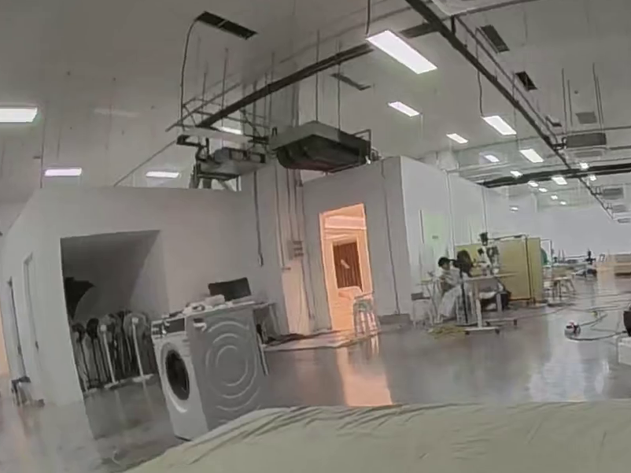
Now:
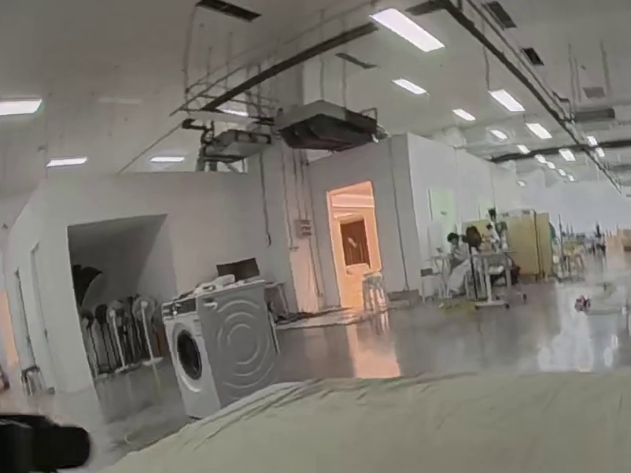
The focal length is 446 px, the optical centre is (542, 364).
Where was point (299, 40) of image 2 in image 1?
[295, 59]
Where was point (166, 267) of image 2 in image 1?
[158, 283]
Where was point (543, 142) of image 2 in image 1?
[535, 166]
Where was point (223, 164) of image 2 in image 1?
[217, 181]
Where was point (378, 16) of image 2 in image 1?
[373, 37]
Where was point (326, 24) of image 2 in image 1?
[321, 43]
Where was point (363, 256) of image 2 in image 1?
[355, 279]
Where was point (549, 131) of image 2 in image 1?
[541, 155]
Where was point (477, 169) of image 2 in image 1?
[470, 193]
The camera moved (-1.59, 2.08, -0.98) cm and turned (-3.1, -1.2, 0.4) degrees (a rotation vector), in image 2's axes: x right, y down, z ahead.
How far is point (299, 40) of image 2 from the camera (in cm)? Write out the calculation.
In image 1: (295, 59)
Lens distortion: too large to triangulate
Estimated depth ≈ 539.1 cm
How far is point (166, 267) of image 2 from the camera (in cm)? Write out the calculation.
In image 1: (158, 283)
Lens distortion: too large to triangulate
Estimated depth ≈ 536.5 cm
